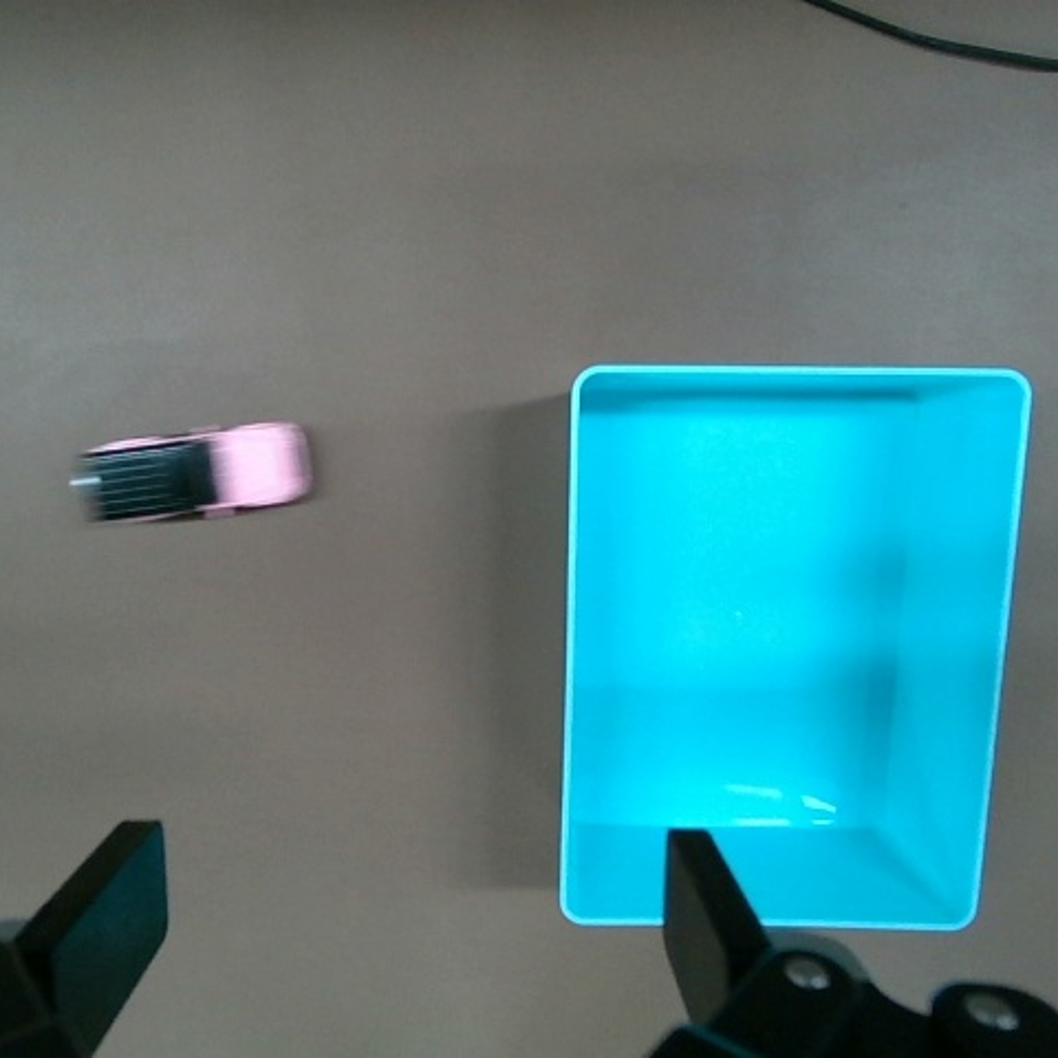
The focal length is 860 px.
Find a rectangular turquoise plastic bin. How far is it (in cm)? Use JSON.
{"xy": [794, 534], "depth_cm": 55.4}
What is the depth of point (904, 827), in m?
0.544
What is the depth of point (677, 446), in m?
0.548
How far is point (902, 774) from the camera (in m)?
0.551
